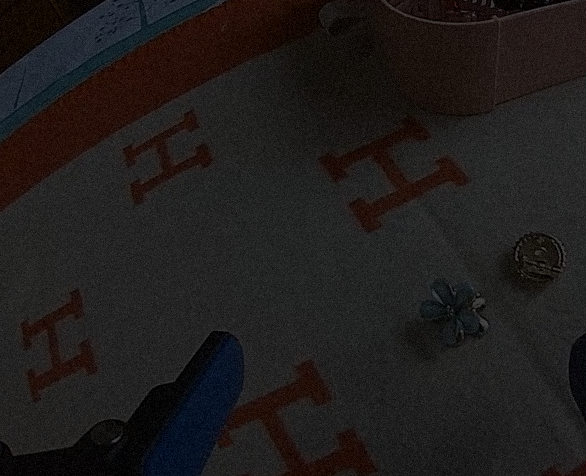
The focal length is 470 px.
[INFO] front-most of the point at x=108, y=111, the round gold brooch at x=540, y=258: round gold brooch at x=540, y=258
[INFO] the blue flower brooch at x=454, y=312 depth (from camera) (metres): 0.14
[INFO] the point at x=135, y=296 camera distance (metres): 0.19
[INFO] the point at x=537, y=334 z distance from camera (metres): 0.14
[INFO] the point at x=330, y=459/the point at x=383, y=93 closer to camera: point at x=330, y=459
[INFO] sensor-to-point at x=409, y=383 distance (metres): 0.14
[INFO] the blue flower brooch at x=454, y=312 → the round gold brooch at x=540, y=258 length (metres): 0.04
